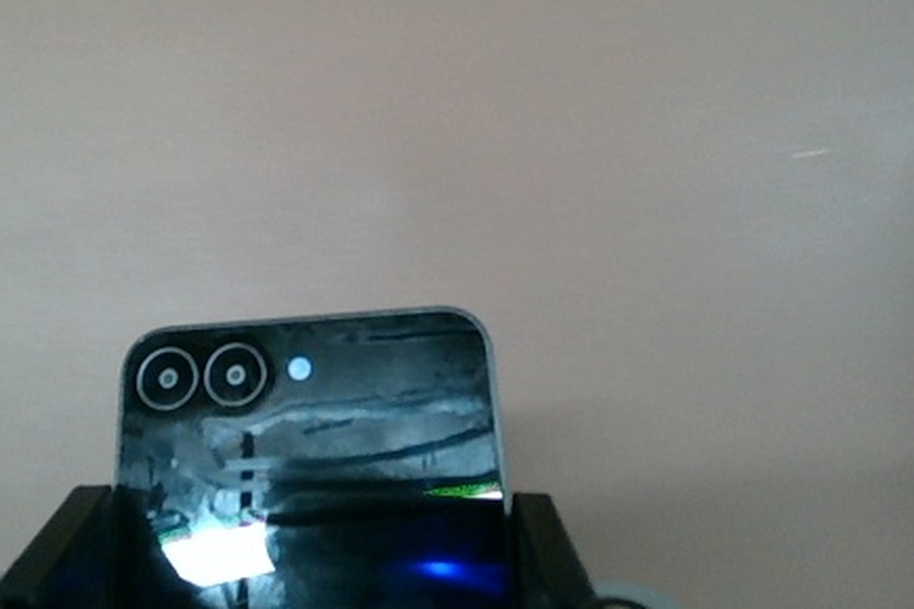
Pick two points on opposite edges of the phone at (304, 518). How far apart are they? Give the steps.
Physical size ≈ 7.1 cm
Opposite edges: (116, 518), (505, 518)
Apparent size = 505 − 116 = 389 px
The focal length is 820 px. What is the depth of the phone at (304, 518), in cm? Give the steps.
Distance = focal length × physical size ÷ apparent size = 820 × 7.1 ÷ 389 = 15.0 cm
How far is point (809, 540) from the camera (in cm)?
33.9
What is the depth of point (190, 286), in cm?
34.5
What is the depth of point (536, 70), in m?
0.373
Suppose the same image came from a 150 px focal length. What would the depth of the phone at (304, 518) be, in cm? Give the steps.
Distance = focal length × physical size ÷ apparent size = 150 × 7.1 ÷ 389 = 2.7 cm
